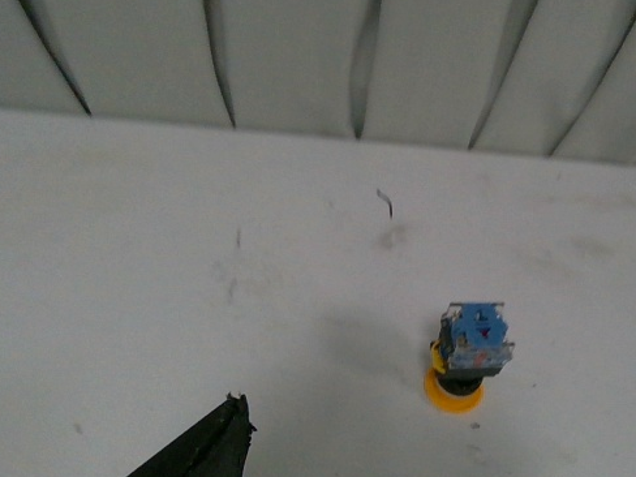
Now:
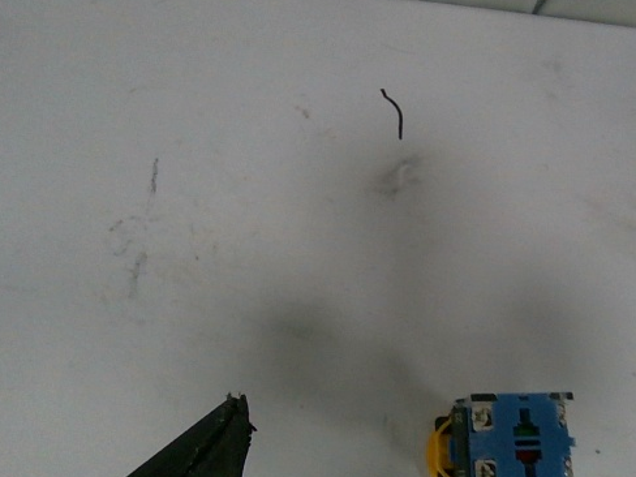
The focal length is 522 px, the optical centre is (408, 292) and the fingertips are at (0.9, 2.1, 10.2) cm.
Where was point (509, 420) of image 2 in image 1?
[471, 314]
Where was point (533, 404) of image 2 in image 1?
[483, 308]
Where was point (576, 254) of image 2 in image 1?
[509, 277]
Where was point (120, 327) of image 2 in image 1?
[223, 320]
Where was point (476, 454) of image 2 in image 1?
[455, 331]
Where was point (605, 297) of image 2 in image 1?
[530, 300]
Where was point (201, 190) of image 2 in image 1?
[269, 245]
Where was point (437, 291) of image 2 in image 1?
[422, 297]
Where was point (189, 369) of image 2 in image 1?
[269, 343]
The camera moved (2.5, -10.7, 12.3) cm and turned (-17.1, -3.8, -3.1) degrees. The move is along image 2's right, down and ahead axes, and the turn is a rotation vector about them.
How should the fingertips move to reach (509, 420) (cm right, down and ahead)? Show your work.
Match in image 1: (471, 314)
Lens distortion: small
Corrected for the turn = (471, 314) rotated by (17.1, 3.8, 3.1) degrees = (512, 159)
Disparity in y = 159 - 420 = -261 px
Pixels from centre = 159 - 292 = -133 px
Depth = (focal length · move down - pixels from centre · move ahead) / disparity = (522 · (-10.7) - (-133) · 12.3) / (-261) = (-5585.4 - (-1635.9)) / (-261) = -3949.5 / (-261) = 15.1 cm
Right of the camera = (x - centre x) · depth / focal length = (509 - 408) · 15.1 / 522 = 2.9 cm
Down from the camera = (y - centre y) · depth / focal length = (420 - 292) · 15.1 / 522 = 3.7 cm
From the fingertips = (right, down, depth) - fingertips = (2.9, 3.7, 15.1) - (0.9, 2.1, 10.2) = (2.0, 1.6, 4.9) cm
Between the fingers? no
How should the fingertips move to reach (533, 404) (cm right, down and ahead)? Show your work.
Match in image 1: (483, 308)
Lens distortion: small
Corrected for the turn = (483, 308) rotated by (17.1, 3.8, 3.1) degrees = (526, 153)
Disparity in y = 153 - 404 = -251 px
Pixels from centre = 153 - 292 = -139 px
Depth = (focal length · move down - pixels from centre · move ahead) / disparity = (522 · (-10.7) - (-139) · 12.3) / (-251) = (-5585.4 - (-1709.7)) / (-251) = -3875.7 / (-251) = 15.4 cm
Right of the camera = (x - centre x) · depth / focal length = (533 - 408) · 15.4 / 522 = 3.7 cm
Down from the camera = (y - centre y) · depth / focal length = (404 - 292) · 15.4 / 522 = 3.3 cm
From the fingertips = (right, down, depth) - fingertips = (3.7, 3.3, 15.4) - (0.9, 2.1, 10.2) = (2.8, 1.2, 5.2) cm
Between the fingers? no
